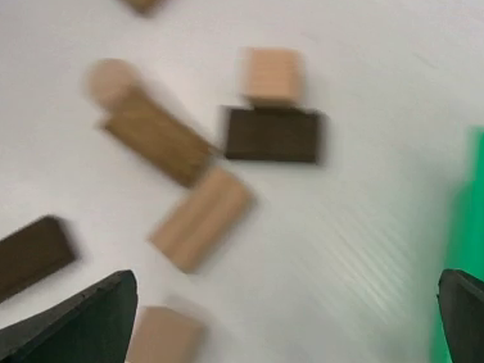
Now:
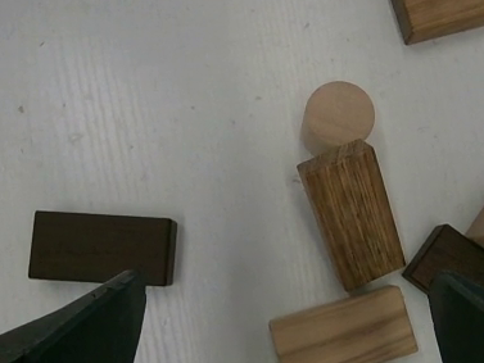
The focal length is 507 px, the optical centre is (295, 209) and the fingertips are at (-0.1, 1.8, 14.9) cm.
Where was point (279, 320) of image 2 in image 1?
[151, 233]
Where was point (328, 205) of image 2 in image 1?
[130, 137]
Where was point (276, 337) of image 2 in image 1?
[157, 245]
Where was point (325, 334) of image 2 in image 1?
[187, 221]
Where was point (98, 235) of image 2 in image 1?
[9, 252]
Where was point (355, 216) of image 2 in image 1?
[154, 134]
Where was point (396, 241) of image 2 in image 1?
[196, 137]
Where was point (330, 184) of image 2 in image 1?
[124, 123]
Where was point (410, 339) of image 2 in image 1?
[243, 190]
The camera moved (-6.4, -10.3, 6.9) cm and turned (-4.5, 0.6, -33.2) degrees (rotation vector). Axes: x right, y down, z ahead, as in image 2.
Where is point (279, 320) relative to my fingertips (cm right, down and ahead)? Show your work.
Match in image 1: (151, 233)
Lens distortion: small
Without the rotation = (151, 233) rotated by (4.5, -0.6, 33.2) degrees = (166, 110)
Shift in y = 110 - 320 = -210 px
Pixels from centre = 110 - 209 = -99 px
Depth = (focal length · move down - pixels from centre · move ahead) / shift = (507 · (-10.3) - (-99) · 6.9) / (-210) = (-5222.1 - (-683.1)) / (-210) = -4539 / (-210) = 21.6 cm
Right of the camera = (x - centre x) · depth / focal length = (279 - 295) · 21.6 / 507 = -0.7 cm
Down from the camera = (y - centre y) · depth / focal length = (320 - 209) · 21.6 / 507 = 4.7 cm
From the fingertips = (right, down, depth) - fingertips = (-0.7, 4.7, 21.6) - (-0.1, 1.8, 14.9) = (-0.6, 2.9, 6.7) cm
If I closed now, would that point be between the fingertips? no
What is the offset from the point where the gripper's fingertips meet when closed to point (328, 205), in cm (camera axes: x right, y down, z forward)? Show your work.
Match in image 1: (130, 137)
Lens distortion: small
Without the rotation = (130, 137) rotated by (4.5, -0.6, 33.2) degrees = (200, 15)
Shift in y = 15 - 205 = -190 px
Pixels from centre = 15 - 209 = -194 px
Depth = (focal length · move down - pixels from centre · move ahead) / shift = (507 · (-10.3) - (-194) · 6.9) / (-190) = (-5222.1 - (-1338.6)) / (-190) = -3883.5 / (-190) = 20.4 cm
Right of the camera = (x - centre x) · depth / focal length = (328 - 295) · 20.4 / 507 = 1.3 cm
Down from the camera = (y - centre y) · depth / focal length = (205 - 209) · 20.4 / 507 = -0.2 cm
From the fingertips = (right, down, depth) - fingertips = (1.3, -0.2, 20.4) - (-0.1, 1.8, 14.9) = (1.4, -2.0, 5.5) cm
If I closed now, would that point be between the fingertips? no
